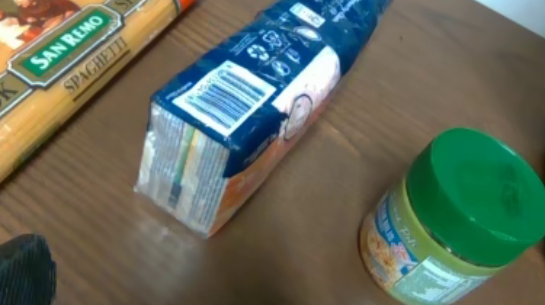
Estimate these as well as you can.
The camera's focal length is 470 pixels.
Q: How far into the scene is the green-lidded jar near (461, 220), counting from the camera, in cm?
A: The depth is 21.1 centimeters.
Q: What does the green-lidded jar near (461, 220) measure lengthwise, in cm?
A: Roughly 10.0 centimeters at its longest.
